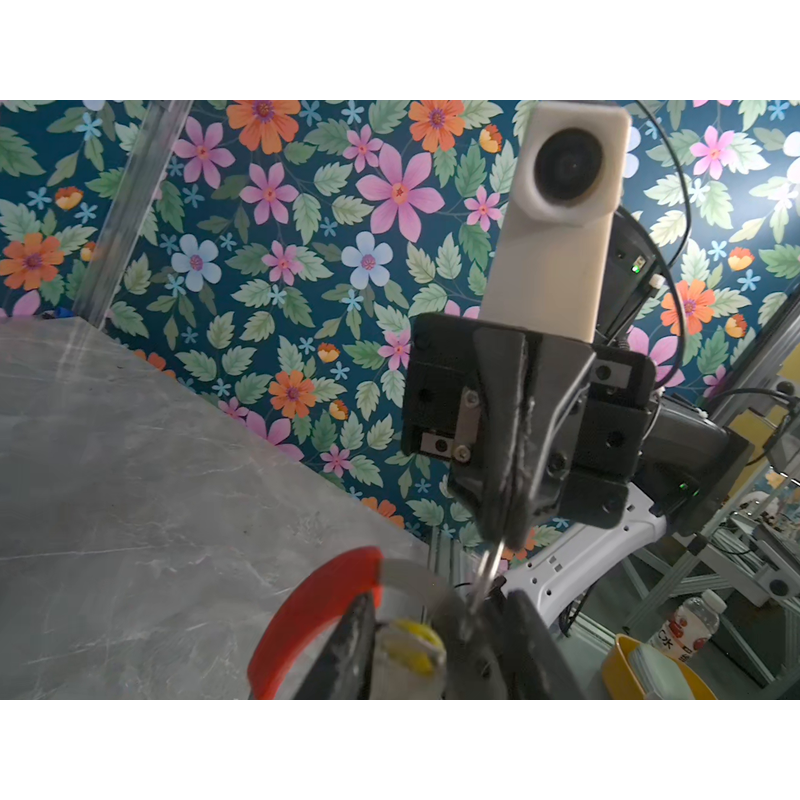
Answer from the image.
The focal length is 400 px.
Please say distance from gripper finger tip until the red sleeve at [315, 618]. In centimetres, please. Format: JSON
{"value_cm": 3.9}
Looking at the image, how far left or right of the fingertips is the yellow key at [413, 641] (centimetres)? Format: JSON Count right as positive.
{"right_cm": -0.5}
